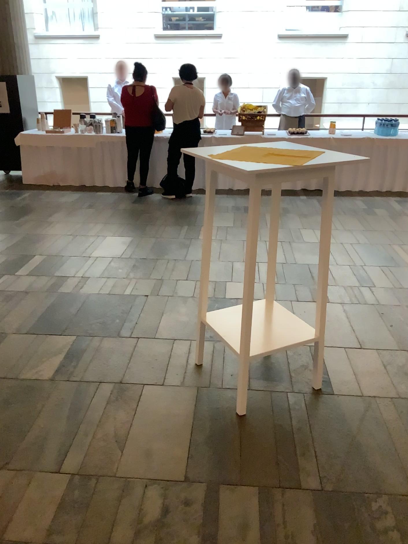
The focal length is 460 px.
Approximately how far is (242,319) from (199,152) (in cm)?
78

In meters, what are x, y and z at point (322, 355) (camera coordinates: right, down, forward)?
(0.67, 0.47, 2.61)

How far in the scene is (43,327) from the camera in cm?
296

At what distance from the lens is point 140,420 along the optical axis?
2.17 meters

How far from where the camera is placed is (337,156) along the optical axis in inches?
79.7

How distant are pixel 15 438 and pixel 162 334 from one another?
3.50 ft

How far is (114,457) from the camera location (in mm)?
1951

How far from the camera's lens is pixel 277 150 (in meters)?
2.08

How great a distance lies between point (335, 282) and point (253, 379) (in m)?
1.46

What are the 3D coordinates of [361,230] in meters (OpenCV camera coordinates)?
(1.66, -0.44, 4.84)

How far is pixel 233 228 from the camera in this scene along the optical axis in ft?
15.7

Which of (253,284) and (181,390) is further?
(181,390)

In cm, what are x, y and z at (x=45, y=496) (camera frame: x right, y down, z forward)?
(-61, 86, 177)

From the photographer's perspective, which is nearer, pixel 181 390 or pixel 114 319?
pixel 181 390

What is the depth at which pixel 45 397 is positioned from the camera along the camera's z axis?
232 centimetres

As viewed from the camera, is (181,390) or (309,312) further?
(309,312)

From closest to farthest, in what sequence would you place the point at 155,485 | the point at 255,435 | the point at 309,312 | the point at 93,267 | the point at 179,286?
the point at 155,485, the point at 255,435, the point at 309,312, the point at 179,286, the point at 93,267

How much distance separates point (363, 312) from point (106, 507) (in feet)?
6.96

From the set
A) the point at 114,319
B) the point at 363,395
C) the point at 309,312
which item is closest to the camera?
the point at 363,395

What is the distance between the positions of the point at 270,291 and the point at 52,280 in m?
1.98

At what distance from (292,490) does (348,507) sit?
0.21m

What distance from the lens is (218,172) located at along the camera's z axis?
1959 millimetres

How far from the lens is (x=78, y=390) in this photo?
237 cm
